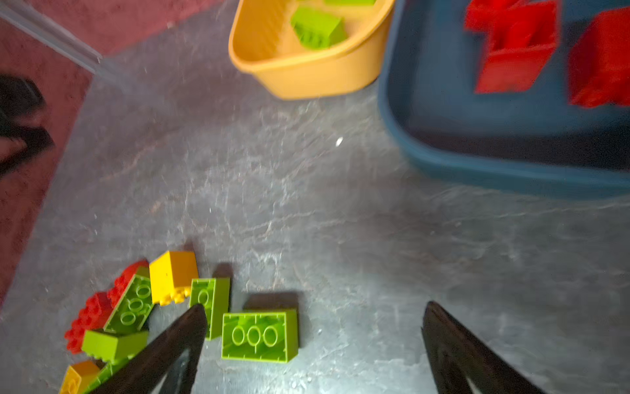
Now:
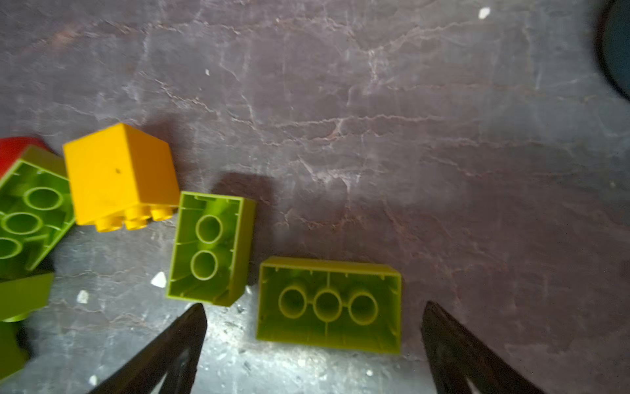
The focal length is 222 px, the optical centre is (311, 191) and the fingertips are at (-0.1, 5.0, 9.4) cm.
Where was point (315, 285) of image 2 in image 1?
[248, 325]
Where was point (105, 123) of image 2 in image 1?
[169, 247]
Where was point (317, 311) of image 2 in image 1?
[249, 340]
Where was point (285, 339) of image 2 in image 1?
[234, 357]
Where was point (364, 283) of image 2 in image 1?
[270, 321]
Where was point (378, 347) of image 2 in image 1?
[277, 359]
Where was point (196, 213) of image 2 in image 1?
[197, 291]
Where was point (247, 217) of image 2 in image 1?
[220, 290]
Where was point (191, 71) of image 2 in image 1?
[204, 211]
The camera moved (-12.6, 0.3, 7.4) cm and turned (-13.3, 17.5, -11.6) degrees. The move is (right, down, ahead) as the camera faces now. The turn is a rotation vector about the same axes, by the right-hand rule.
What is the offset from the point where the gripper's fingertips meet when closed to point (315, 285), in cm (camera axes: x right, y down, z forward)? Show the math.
Match in image 1: (248, 325)
Lens distortion: small
Without the rotation = (248, 325) rotated by (13.3, -17.5, 11.6) degrees = (153, 255)
Shift in x = 153 − 315 = -162 px
Pixels from centre = 153 − 311 = -158 px
Depth = (focal length × move right − pixels from centre × move ahead) ÷ shift = (222 × (-12.6) − (-158) × 7.4) ÷ (-162) = (-2797.2 − (-1169.2)) ÷ (-162) = -1628 ÷ (-162) = 10.0 cm
Right of the camera ≈ 0.2 cm
Down from the camera ≈ 4.0 cm
From the fingertips = (right, down, depth) − fingertips = (0.2, 4.0, 10.0) − (-0.1, 5.0, 9.4) = (0.3, -1.0, 0.6) cm
Would the fingertips close on that exact spot? maybe
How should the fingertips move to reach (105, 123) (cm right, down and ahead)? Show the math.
Match in image 1: (169, 247)
Lens distortion: small
Without the rotation = (169, 247) rotated by (13.3, -17.5, 11.6) degrees = (44, 157)
Shift in x = 44 − 105 = -61 px
Pixels from centre = 44 − 311 = -267 px
Depth = (focal length × move right − pixels from centre × move ahead) ÷ shift = (222 × (-12.6) − (-267) × 7.4) ÷ (-61) = (-2797.2 − (-1975.8)) ÷ (-61) = -821.4 ÷ (-61) = 13.5 cm
Right of the camera ≈ -12.6 cm
Down from the camera ≈ -3.8 cm
From the fingertips = (right, down, depth) − fingertips = (-12.6, -3.8, 13.5) − (-0.1, 5.0, 9.4) = (-12.5, -8.8, 4.1) cm
Would the fingertips close on that exact spot? no
